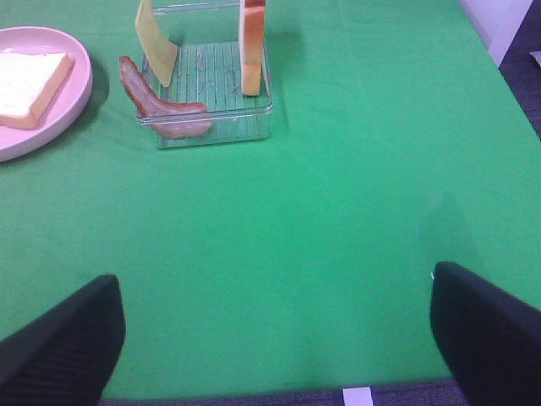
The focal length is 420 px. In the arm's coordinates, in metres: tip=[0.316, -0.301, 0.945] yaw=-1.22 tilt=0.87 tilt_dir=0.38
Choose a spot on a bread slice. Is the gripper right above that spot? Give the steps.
Bread slice: at (248, 63)
Spot straight below the gripper: (274, 372)
Gap right in the image ≈ -0.023 m
Gap up in the image ≈ 0.297 m
Image right, in the arm's axes = (cos(yaw), sin(yaw)) = (cos(-1.22), sin(-1.22)) = (0.344, -0.939)
Image up, in the arm's axes = (-sin(yaw), cos(yaw)) = (0.939, 0.344)
Move = gap right × image right + gap up × image up = -0.023 × (0.344, -0.939) + 0.297 × (0.939, 0.344) = (0.271, 0.124) m
Target = tip + move = (0.316, -0.301) + (0.271, 0.124) = (0.587, -0.177) m
Distance to move = √(0.271² + 0.124²) = 0.298 m
Lined up (within 0.02 m)? 0.298 ≥ 0.02, so no
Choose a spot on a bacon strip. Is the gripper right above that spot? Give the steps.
Bacon strip: at (150, 106)
Spot straight below the gripper: (274, 372)
Gap right in the image ≈ -0.120 m
Gap up in the image ≈ 0.243 m
Image right, in the arm's axes = (cos(yaw), sin(yaw)) = (cos(-1.22), sin(-1.22)) = (0.344, -0.939)
Image up, in the arm's axes = (-sin(yaw), cos(yaw)) = (0.939, 0.344)
Move = gap right × image right + gap up × image up = -0.120 × (0.344, -0.939) + 0.243 × (0.939, 0.344) = (0.187, 0.196) m
Target = tip + move = (0.316, -0.301) + (0.187, 0.196) = (0.503, -0.105) m
Distance to move = √(0.187² + 0.196²) = 0.271 m
Lined up (within 0.02 m)? 0.271 ≥ 0.02, so no
